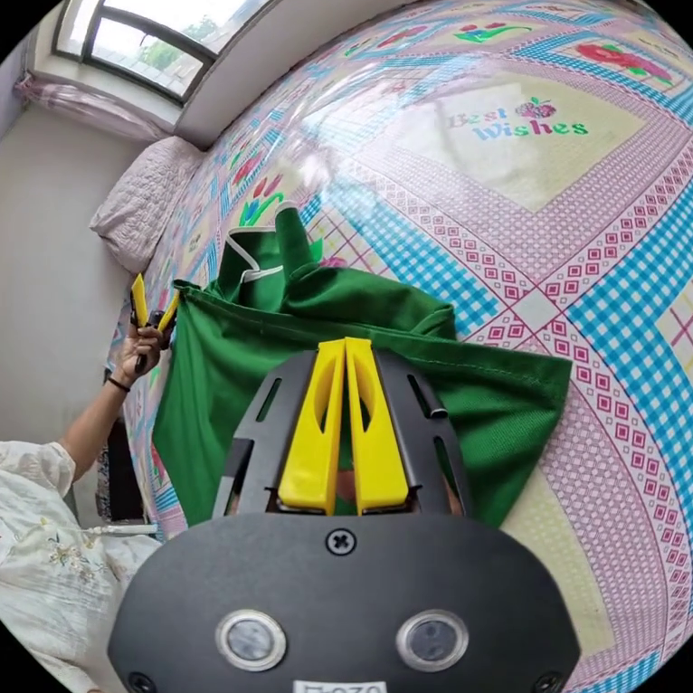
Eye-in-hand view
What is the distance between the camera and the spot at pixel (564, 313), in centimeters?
13.4 cm

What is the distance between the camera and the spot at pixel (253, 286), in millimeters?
336 mm

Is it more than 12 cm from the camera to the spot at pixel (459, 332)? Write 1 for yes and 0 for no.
1

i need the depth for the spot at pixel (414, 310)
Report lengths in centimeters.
19.5 cm

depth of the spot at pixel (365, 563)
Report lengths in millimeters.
41 mm

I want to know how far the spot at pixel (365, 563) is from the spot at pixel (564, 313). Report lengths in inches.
7.2 in

